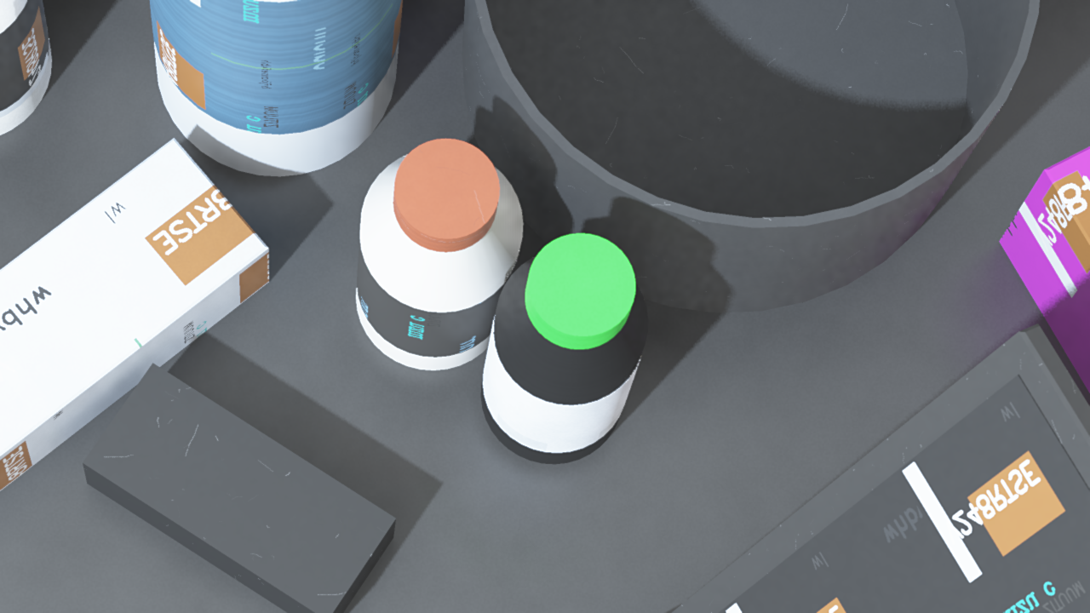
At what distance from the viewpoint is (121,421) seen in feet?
3.544

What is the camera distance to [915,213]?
108.8 cm

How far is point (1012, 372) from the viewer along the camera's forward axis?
3.146ft

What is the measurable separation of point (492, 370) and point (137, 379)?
11.5 cm

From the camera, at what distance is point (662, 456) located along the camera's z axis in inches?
43.93

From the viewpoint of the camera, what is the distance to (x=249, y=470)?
3.539ft

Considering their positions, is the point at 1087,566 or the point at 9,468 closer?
the point at 1087,566

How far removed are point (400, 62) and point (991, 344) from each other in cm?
20.7

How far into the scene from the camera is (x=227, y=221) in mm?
1089

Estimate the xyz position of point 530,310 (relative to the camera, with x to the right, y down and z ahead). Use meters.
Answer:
(-0.004, 0.001, 1.011)

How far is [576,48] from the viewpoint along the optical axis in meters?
1.148

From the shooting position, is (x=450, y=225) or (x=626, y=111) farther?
(x=626, y=111)

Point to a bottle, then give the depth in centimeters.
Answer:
(436, 254), 103.4 centimeters

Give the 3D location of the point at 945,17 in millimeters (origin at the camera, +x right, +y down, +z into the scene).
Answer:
(129, -93, 1160)

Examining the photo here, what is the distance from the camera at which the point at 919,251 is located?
1141 mm

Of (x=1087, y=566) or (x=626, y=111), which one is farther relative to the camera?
(x=626, y=111)

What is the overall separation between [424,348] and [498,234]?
0.222ft

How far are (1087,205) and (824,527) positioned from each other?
0.429 ft
